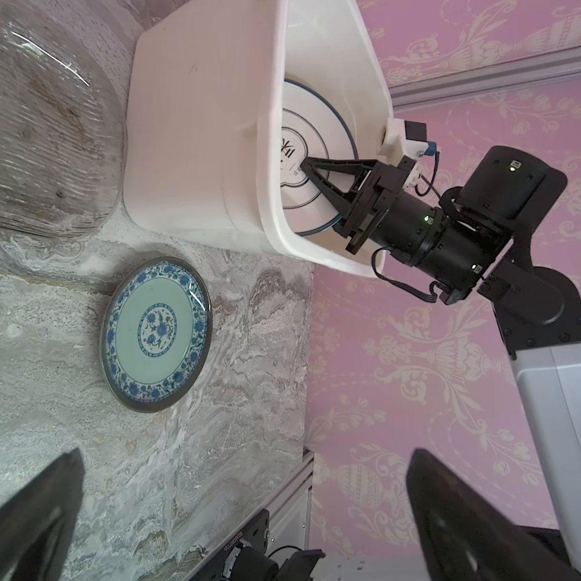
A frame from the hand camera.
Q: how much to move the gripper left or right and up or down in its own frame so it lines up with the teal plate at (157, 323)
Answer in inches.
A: Left by 3.6 in; down by 4.6 in
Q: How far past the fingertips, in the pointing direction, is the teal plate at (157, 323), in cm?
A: 24.4 cm
